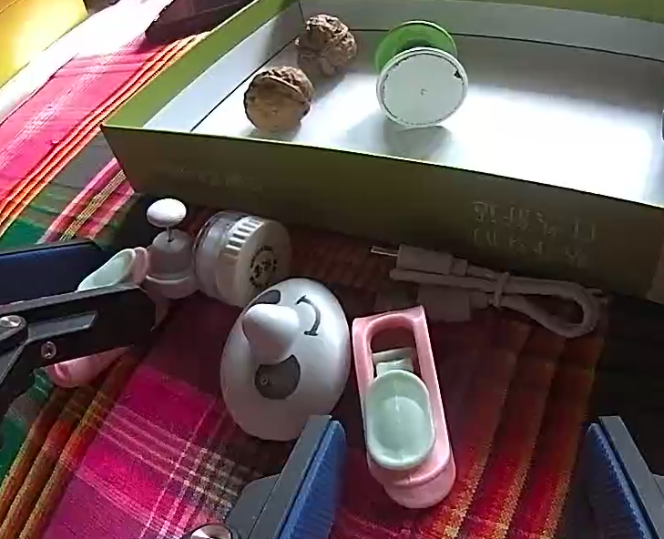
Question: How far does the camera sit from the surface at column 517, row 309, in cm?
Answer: 14 cm

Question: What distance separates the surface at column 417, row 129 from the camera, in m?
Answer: 0.21 m

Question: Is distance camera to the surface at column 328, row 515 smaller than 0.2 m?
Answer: yep

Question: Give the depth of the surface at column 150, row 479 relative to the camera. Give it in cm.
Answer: 14 cm

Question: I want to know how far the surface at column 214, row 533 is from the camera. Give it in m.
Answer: 0.08 m

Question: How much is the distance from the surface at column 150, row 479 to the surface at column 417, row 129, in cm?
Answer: 15 cm

